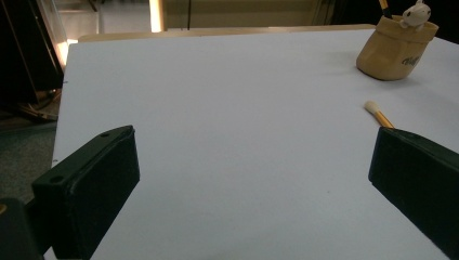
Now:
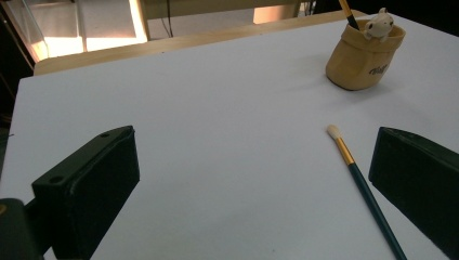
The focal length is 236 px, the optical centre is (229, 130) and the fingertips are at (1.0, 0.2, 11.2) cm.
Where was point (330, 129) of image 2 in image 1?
[368, 105]
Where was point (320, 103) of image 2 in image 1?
[355, 87]
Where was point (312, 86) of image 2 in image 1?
[344, 73]
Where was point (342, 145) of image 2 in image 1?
[382, 117]
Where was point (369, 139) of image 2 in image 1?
[406, 117]
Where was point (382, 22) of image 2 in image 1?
[420, 10]
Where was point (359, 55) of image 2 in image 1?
[394, 44]
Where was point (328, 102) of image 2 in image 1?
[362, 87]
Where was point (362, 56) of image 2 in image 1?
[396, 45]
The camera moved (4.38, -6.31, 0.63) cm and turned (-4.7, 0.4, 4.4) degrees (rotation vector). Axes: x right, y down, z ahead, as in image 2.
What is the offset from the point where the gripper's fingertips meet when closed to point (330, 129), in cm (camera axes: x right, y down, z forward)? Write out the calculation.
Match in image 1: (368, 105)
Lens distortion: small
Corrected for the turn = (368, 105) rotated by (4.7, -0.4, -4.4) degrees = (365, 75)
Shift in y = 75 − 129 = -54 px
Pixels from centre = 75 − 130 = -55 px
Depth = (focal length × move down − pixels from centre × move ahead) ÷ shift = (236 × (-6.31) − (-55) × 0.63) ÷ (-54) = (-1489.16 − (-34.65)) ÷ (-54) = -1454.51 ÷ (-54) = 26.9 cm
Right of the camera = (x − centre x) × depth ÷ focal length = (330 − 229) × 26.9 ÷ 236 = 11.5 cm
Down from the camera = (y − centre y) × depth ÷ focal length = (129 − 130) × 26.9 ÷ 236 = -0.1 cm
From the fingertips = (right, down, depth) − fingertips = (11.5, -0.1, 26.9) − (1.0, 0.2, 11.2) = (10.5, -0.3, 15.7) cm
Would the fingertips close on that exact spot? no
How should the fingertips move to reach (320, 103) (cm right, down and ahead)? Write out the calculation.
Match in image 1: (355, 87)
Lens distortion: small
Corrected for the turn = (355, 87) rotated by (4.7, -0.4, -4.4) degrees = (351, 57)
Shift in y = 57 − 103 = -46 px
Pixels from centre = 57 − 130 = -73 px
Depth = (focal length × move down − pixels from centre × move ahead) ÷ shift = (236 × (-6.31) − (-73) × 0.63) ÷ (-46) = (-1489.16 − (-45.99)) ÷ (-46) = -1443.17 ÷ (-46) = 31.4 cm
Right of the camera = (x − centre x) × depth ÷ focal length = (320 − 229) × 31.4 ÷ 236 = 12.1 cm
Down from the camera = (y − centre y) × depth ÷ focal length = (103 − 130) × 31.4 ÷ 236 = -3.6 cm
From the fingertips = (right, down, depth) − fingertips = (12.1, -3.6, 31.4) − (1.0, 0.2, 11.2) = (11.1, -3.8, 20.2) cm
Would the fingertips close on that exact spot? no
